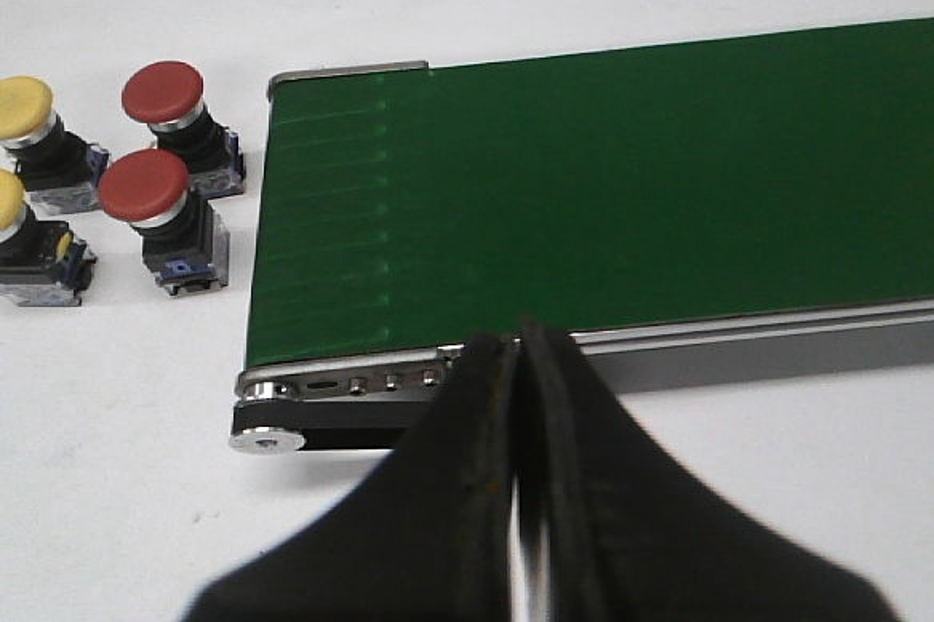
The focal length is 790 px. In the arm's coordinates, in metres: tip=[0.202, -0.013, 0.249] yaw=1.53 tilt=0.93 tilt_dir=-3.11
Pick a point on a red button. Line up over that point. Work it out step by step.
Red button: pixel (162, 93)
Where the gripper would land: (548, 614)
Gap right in the picture ≈ -0.180 m
Gap up in the picture ≈ 0.212 m
Picture right, in the arm's axes = (cos(yaw), sin(yaw)) = (cos(1.53), sin(1.53)) = (0.041, 0.999)
Picture up, in the arm's axes = (-sin(yaw), cos(yaw)) = (-0.999, 0.041)
Move = gap right · picture right + gap up · picture up = -0.180 · (0.041, 0.999) + 0.212 · (-0.999, 0.041) = (-0.219, -0.171) m
Target = tip + move = (0.202, -0.013) + (-0.219, -0.171) = (-0.017, -0.184) m
Distance to move = √((-0.219)² + (-0.171)²) = 0.278 m
Lined up to begin with (within 0.02 m)? 0.278 ≥ 0.02, so no
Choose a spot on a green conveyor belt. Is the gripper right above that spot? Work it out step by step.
Green conveyor belt: pixel (834, 167)
Where the gripper would land: (548, 614)
Gap right in the picture ≈ 0.129 m
Gap up in the picture ≈ 0.170 m
Picture right, in the arm's axes = (cos(yaw), sin(yaw)) = (cos(1.53), sin(1.53)) = (0.041, 0.999)
Picture up, in the arm's axes = (-sin(yaw), cos(yaw)) = (-0.999, 0.041)
Move = gap right · picture right + gap up · picture up = 0.129 · (0.041, 0.999) + 0.170 · (-0.999, 0.041) = (-0.165, 0.136) m
Target = tip + move = (0.202, -0.013) + (-0.165, 0.136) = (0.037, 0.123) m
Distance to move = √((-0.165)² + 0.136²) = 0.214 m
Lined up (within 0.02 m)? 0.214 ≥ 0.02, so no
